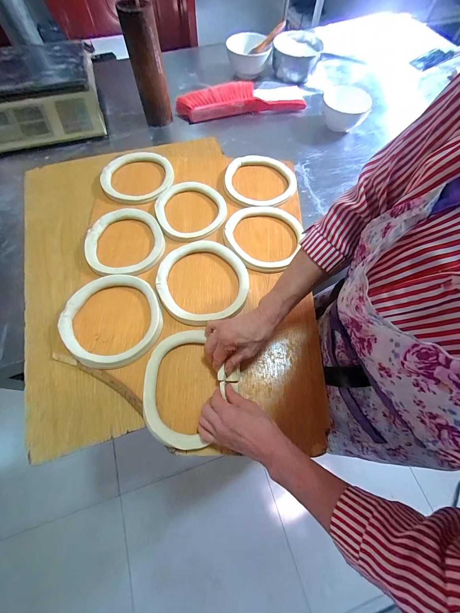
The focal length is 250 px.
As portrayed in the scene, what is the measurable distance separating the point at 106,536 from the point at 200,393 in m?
1.089

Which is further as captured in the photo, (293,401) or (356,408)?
(293,401)

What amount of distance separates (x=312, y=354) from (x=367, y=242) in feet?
0.837

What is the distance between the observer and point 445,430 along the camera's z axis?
0.633 feet

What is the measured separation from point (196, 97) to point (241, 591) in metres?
1.762

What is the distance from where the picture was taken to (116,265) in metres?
0.580

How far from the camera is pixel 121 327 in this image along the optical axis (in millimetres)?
491

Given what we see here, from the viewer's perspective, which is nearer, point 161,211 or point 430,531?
point 430,531

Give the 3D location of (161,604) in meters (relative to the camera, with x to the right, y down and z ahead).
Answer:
(-0.256, 1.107, 0.924)

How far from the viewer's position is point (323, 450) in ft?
1.285

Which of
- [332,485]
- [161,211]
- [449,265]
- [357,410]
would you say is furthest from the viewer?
[161,211]

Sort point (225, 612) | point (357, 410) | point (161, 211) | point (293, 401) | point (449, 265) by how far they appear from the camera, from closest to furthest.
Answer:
point (449, 265) → point (357, 410) → point (293, 401) → point (161, 211) → point (225, 612)

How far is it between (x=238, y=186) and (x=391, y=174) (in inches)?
17.81

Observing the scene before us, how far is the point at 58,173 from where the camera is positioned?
2.232 feet

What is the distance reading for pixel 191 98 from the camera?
0.747 m

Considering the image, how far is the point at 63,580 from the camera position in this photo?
1001mm

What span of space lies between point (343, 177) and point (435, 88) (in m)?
0.723

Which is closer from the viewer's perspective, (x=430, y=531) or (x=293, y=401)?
(x=430, y=531)

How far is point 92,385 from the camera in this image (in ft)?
1.474

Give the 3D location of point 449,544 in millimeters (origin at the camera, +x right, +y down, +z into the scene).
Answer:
(192, 208, 218)

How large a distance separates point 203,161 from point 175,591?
59.50 inches

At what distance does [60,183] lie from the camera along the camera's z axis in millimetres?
668

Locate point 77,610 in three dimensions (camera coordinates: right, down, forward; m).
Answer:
(-0.590, 1.176, 0.966)
